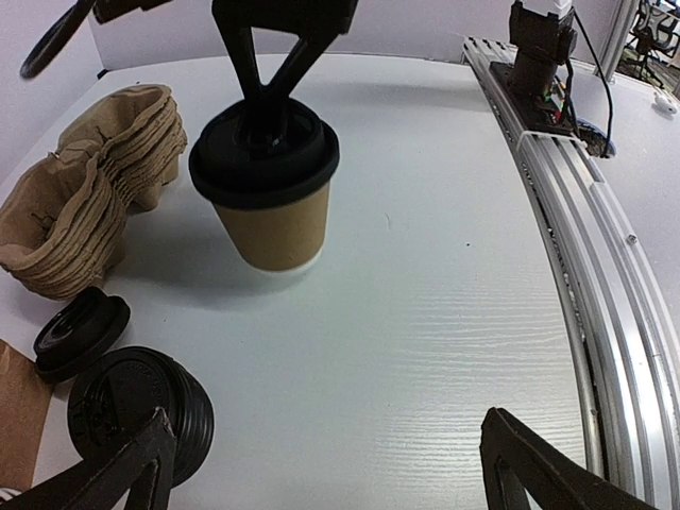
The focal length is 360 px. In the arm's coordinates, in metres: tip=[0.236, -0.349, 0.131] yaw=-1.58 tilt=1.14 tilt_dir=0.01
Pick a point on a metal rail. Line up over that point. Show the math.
Metal rail: pixel (629, 339)
Where the gripper would land: (336, 471)
Error right in the picture ≈ 0.237 m
Error up in the picture ≈ 0.064 m
Picture right, in the arm's axes = (cos(yaw), sin(yaw)) = (cos(-1.58), sin(-1.58)) = (-0.009, -1.000)
Picture up, in the arm's axes = (-sin(yaw), cos(yaw)) = (1.000, -0.009)
Move = error right × picture right + error up × picture up = 0.237 × (-0.009, -1.000) + 0.064 × (1.000, -0.009) = (0.062, -0.238) m
Target = tip + move = (0.236, -0.349) + (0.062, -0.238) = (0.298, -0.587) m
Length of the move = √(0.062² + (-0.238)²) = 0.246 m
Lined up before the move (within 0.02 m)? 0.246 ≥ 0.02, so no
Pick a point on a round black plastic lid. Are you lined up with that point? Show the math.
Round black plastic lid: pixel (239, 175)
Where the gripper would land: (336, 471)
Error right in the picture ≈ -0.046 m
Error up in the picture ≈ 0.125 m
Picture right, in the arm's axes = (cos(yaw), sin(yaw)) = (cos(-1.58), sin(-1.58)) = (-0.009, -1.000)
Picture up, in the arm's axes = (-sin(yaw), cos(yaw)) = (1.000, -0.009)
Move = error right × picture right + error up × picture up = -0.046 × (-0.009, -1.000) + 0.125 × (1.000, -0.009) = (0.125, 0.045) m
Target = tip + move = (0.236, -0.349) + (0.125, 0.045) = (0.361, -0.304) m
Length of the move = √(0.125² + 0.045²) = 0.133 m
Lined up (within 0.02 m)? 0.133 ≥ 0.02, so no
